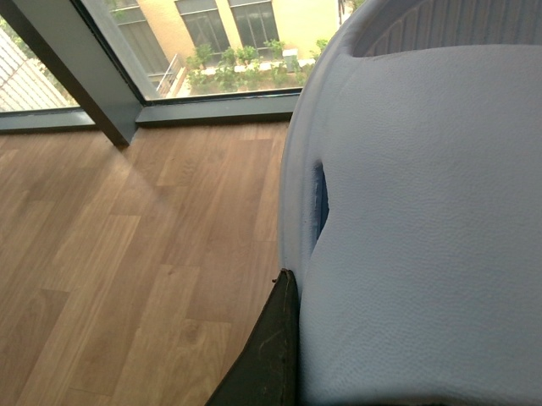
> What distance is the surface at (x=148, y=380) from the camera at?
64.8 cm
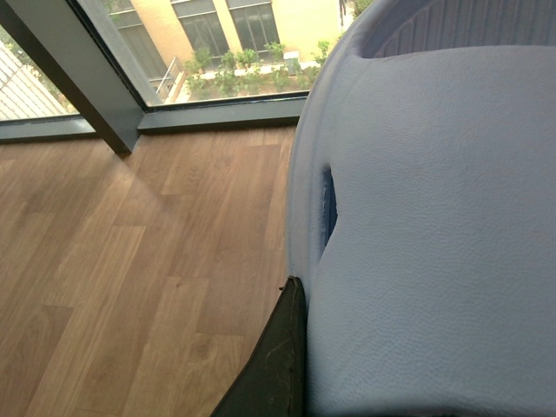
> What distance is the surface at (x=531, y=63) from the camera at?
7.3 cm
